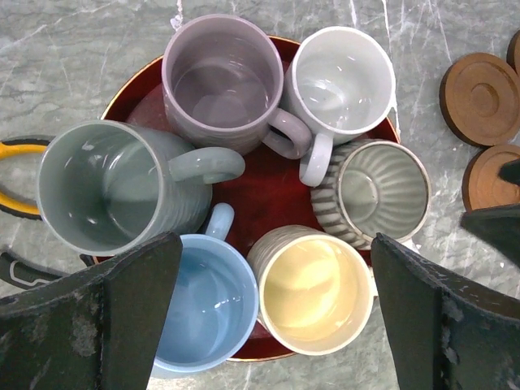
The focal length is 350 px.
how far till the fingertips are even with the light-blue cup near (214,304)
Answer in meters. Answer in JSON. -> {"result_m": 0.043}
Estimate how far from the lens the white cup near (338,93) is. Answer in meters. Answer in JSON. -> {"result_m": 0.359}
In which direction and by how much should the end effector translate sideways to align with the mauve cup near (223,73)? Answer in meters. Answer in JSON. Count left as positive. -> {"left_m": 0.056}
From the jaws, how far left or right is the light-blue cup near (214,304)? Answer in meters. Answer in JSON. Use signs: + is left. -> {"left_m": 0.061}
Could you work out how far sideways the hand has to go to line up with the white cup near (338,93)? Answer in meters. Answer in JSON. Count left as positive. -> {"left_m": -0.055}
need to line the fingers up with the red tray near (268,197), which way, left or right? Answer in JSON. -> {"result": "left"}
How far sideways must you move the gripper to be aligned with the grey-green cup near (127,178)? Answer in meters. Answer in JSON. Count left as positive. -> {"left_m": 0.137}
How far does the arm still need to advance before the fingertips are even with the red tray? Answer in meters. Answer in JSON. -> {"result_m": 0.139}
